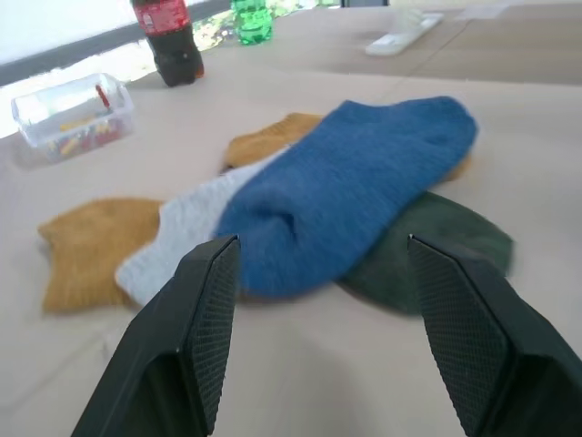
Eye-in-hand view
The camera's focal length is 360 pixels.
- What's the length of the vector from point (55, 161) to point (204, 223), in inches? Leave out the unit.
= 9.2
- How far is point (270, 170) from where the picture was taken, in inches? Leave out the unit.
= 7.8
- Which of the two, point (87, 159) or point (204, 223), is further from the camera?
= point (87, 159)
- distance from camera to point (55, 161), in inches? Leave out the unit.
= 13.2
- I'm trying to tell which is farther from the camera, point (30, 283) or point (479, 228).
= point (30, 283)
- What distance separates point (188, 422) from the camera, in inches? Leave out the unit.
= 2.5
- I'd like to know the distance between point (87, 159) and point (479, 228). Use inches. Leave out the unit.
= 12.9
